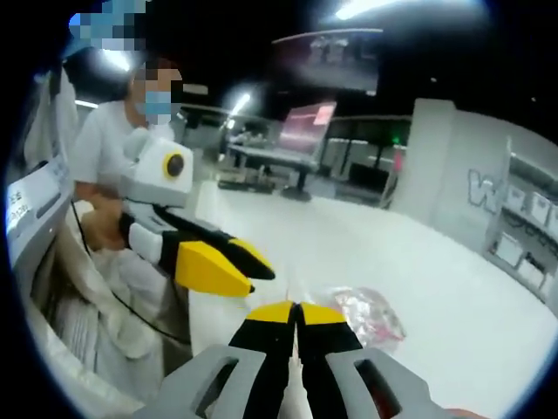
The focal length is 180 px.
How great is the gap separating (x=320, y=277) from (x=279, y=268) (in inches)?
2.05

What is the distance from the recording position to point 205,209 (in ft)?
1.080

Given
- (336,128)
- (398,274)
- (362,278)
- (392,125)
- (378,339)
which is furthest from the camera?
(336,128)

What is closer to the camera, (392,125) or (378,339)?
(378,339)

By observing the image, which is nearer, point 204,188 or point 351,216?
point 204,188

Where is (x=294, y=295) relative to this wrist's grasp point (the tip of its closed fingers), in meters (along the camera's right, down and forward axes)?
(-0.008, 0.023, 0.049)

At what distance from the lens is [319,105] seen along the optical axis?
656 millimetres

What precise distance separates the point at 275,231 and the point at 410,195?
9.760 ft

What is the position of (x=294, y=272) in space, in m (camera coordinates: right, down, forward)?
(0.004, 0.066, 0.217)

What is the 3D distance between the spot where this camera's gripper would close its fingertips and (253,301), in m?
0.057

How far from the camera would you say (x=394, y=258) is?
1.081 ft

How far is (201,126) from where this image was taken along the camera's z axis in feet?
12.120

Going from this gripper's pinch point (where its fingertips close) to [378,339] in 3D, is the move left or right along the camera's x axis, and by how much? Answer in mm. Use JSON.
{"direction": "right", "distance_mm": 63}

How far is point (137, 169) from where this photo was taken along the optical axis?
0.106m

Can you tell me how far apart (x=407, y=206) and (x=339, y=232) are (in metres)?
2.814

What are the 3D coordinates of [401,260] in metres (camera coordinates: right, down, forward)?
(0.230, 0.088, 0.329)

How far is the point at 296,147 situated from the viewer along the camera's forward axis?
72.7cm

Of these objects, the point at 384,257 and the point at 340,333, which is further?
the point at 384,257

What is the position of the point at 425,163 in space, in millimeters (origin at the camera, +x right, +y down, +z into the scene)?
(2130, -861, 2285)

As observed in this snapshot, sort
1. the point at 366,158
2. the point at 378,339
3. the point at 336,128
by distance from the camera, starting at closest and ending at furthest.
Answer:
the point at 378,339
the point at 366,158
the point at 336,128

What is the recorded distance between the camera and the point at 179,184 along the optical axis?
0.523ft

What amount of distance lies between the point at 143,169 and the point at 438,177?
3.136m

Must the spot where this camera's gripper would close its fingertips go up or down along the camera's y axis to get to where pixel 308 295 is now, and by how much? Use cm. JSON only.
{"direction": "down", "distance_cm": 2.6}

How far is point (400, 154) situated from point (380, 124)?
1.327 meters

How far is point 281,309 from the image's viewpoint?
0.094 metres

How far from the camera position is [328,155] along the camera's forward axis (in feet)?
15.209

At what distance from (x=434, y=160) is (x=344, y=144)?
246.4cm
